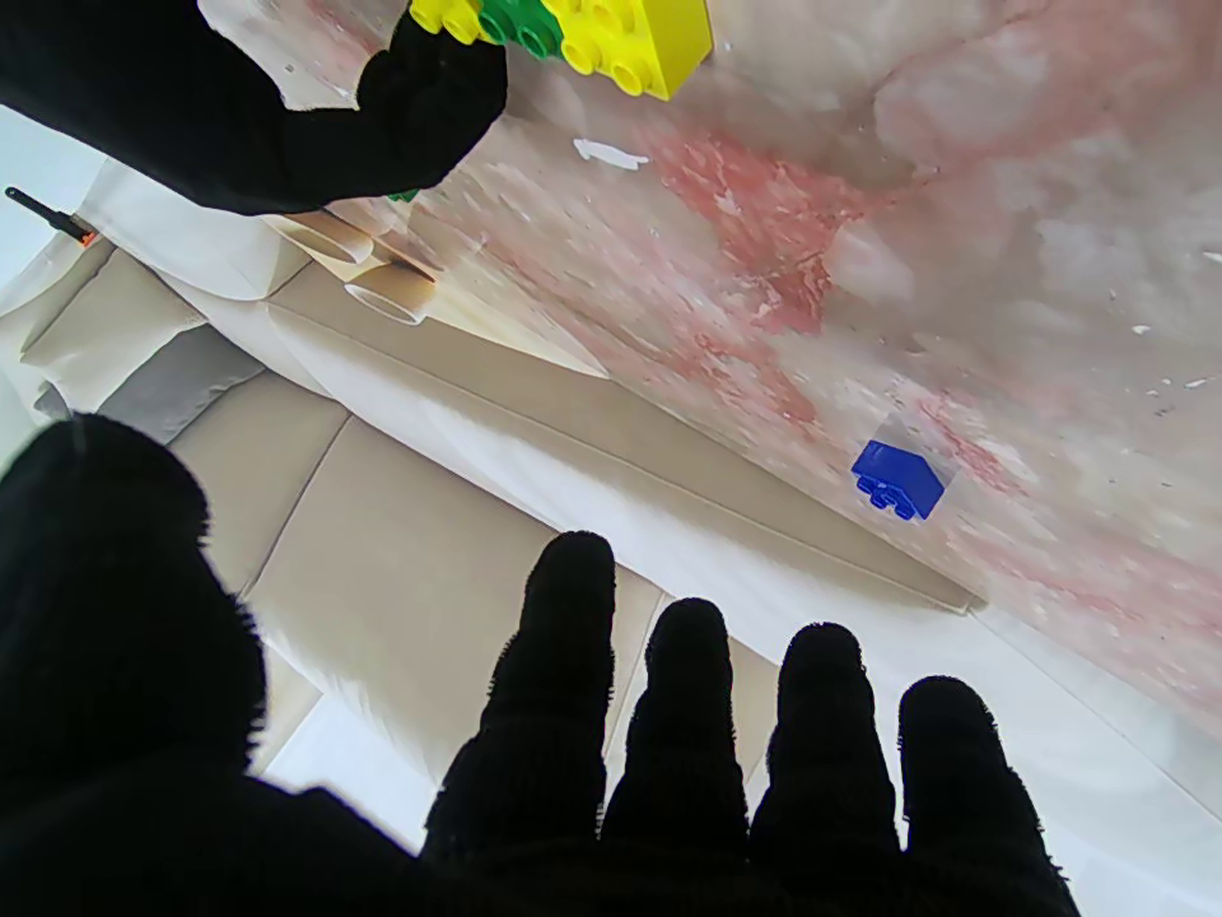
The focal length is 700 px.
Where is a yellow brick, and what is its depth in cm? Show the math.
Position in the image: (634, 40)
Edge pixels: (563, 50), (710, 50)
Size in the image = 710 - 563 = 147 px
Actual size: about 3.5 cm
Depth = focal length * actual size / size in the image = 700 * 3.5 / 147 = 16.7 cm
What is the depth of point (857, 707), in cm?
12.7
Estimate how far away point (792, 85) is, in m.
0.17
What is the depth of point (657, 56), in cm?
15.4
